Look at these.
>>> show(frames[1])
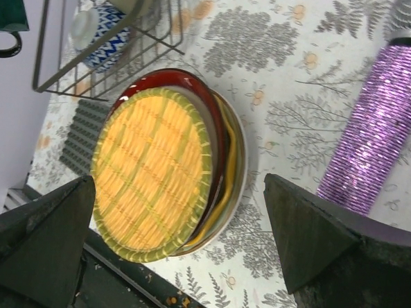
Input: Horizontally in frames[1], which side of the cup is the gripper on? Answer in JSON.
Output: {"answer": "right"}
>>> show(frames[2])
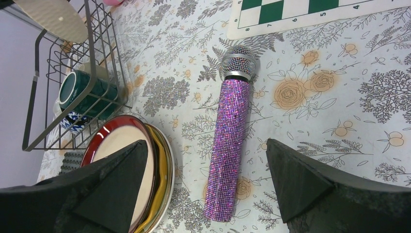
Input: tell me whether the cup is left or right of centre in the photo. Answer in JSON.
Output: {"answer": "left"}
